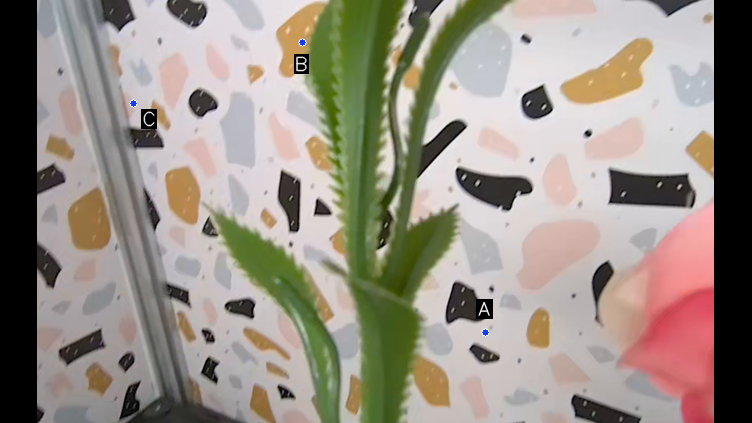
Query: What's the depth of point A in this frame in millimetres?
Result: Around 483 mm.
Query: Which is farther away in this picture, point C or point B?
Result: point C
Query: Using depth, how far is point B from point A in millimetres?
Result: Around 281 mm, point to point.
